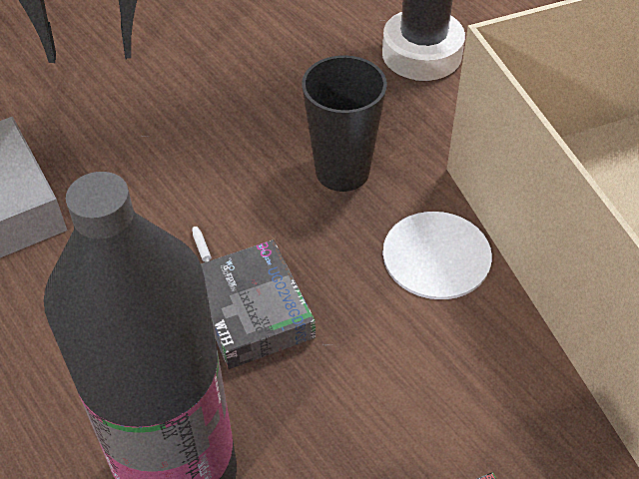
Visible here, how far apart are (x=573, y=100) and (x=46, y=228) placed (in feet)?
1.63

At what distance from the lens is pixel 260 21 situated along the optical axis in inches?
40.21

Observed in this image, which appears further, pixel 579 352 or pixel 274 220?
pixel 274 220

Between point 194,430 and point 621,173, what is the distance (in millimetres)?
506

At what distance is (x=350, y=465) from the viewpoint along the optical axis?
27.19 inches

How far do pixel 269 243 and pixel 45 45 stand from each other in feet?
0.88

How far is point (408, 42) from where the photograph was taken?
943 mm

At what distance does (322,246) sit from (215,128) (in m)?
0.18

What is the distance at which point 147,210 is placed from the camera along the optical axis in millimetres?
850

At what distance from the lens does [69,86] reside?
3.138ft

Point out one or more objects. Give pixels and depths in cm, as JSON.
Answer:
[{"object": "coaster", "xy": [436, 255], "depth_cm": 80.9}, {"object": "bottle", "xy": [139, 339], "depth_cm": 47.8}]

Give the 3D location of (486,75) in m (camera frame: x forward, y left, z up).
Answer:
(0.741, -0.134, 0.132)

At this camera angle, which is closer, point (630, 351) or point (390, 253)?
point (630, 351)

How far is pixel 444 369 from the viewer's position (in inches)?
29.21

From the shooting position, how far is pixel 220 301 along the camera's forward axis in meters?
0.75

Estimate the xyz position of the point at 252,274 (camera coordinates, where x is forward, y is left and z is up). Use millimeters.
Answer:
(769, 56, -30)

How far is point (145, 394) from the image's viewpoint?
0.51 metres

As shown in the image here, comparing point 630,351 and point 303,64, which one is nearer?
point 630,351
